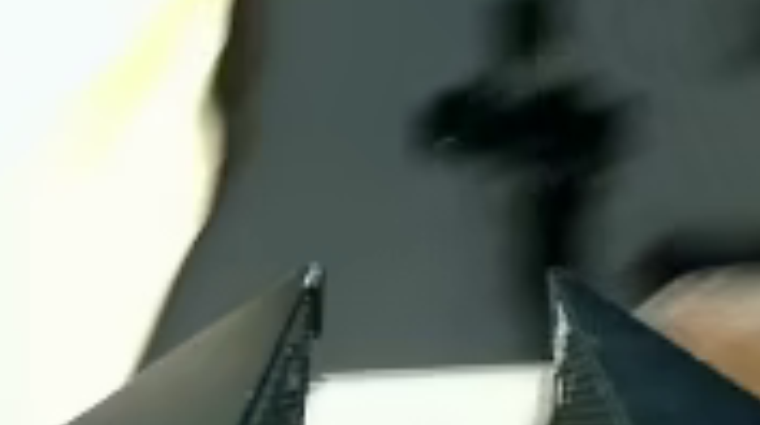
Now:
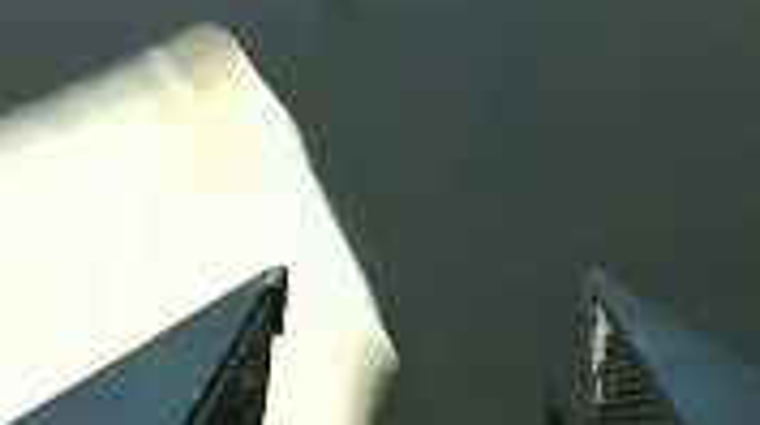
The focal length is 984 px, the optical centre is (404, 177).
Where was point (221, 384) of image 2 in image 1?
on the gripper
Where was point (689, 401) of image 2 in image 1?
on the gripper
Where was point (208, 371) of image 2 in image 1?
on the gripper
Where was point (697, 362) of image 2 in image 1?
on the gripper
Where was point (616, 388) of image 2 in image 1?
on the gripper
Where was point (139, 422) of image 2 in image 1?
on the gripper
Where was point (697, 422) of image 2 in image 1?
on the gripper
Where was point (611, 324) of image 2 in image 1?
on the gripper
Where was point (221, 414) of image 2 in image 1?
on the gripper
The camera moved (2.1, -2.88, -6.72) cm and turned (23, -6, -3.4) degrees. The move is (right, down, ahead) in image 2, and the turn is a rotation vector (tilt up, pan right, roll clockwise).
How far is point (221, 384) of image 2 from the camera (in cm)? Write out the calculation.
Same point in image 1: it moves with the camera, so can't triangulate
Estimated depth ≈ 12.9 cm
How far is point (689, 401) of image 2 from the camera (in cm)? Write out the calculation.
Same point in image 1: it moves with the camera, so can't triangulate
Estimated depth ≈ 11.8 cm
